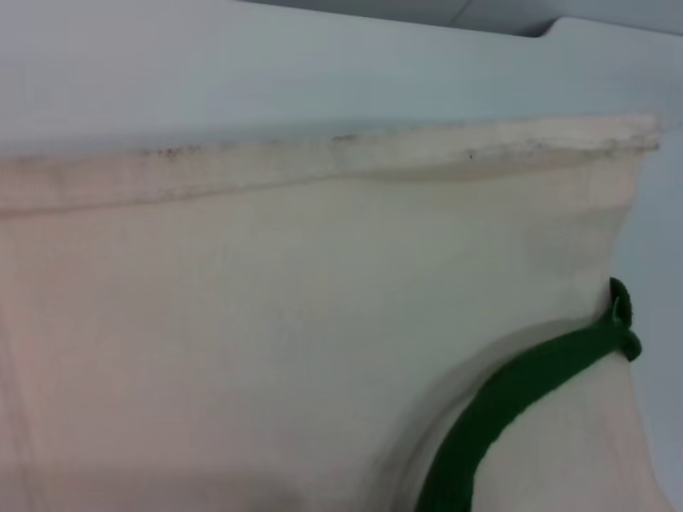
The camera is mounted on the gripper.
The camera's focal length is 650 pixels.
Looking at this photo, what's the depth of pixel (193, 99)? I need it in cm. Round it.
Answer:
~26 cm.
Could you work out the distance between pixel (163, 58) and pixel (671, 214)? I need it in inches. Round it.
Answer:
~13 in.
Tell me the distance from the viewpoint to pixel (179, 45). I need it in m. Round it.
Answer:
~0.27 m.
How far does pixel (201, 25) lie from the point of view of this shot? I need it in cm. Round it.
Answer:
~28 cm.
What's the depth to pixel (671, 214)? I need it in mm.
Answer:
~418 mm.
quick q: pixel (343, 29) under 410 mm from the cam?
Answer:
Yes.
